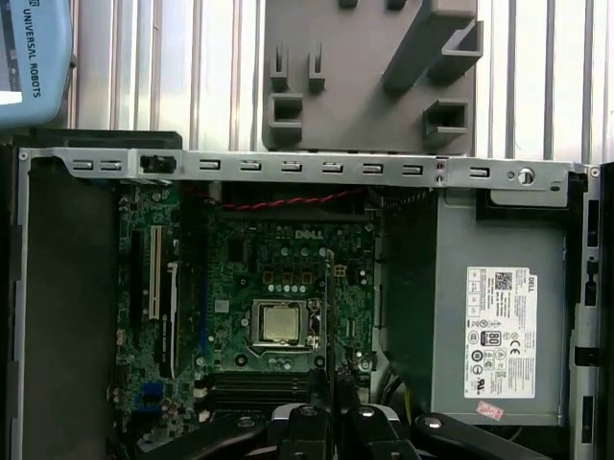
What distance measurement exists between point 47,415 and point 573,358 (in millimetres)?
345

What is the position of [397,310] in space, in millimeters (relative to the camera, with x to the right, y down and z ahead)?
(75, 62, 310)

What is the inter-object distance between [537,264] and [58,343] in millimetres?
327

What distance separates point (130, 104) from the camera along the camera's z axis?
372 millimetres

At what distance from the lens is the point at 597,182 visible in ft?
0.702

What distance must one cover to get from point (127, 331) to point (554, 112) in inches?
18.61

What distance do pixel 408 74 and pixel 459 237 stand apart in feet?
0.614

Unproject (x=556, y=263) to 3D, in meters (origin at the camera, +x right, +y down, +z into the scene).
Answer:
(0.149, 0.017, 0.223)

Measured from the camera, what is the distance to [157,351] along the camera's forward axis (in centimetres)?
35.9

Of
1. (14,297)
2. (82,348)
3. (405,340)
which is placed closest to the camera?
(14,297)

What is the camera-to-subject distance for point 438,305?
22.3 cm

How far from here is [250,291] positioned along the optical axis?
361mm

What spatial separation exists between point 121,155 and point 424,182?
0.165m

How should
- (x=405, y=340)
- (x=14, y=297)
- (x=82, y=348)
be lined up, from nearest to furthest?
(x=14, y=297), (x=405, y=340), (x=82, y=348)

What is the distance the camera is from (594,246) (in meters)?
0.214

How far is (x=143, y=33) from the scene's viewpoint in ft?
1.222

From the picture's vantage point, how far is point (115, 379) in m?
0.352

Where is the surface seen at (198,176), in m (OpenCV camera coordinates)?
(-0.058, -0.031, 0.204)

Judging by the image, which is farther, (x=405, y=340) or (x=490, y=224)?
(x=405, y=340)

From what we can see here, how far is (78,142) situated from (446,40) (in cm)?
25.7

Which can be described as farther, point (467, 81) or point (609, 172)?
point (467, 81)

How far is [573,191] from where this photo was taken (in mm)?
212

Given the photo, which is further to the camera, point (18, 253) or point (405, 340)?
point (405, 340)
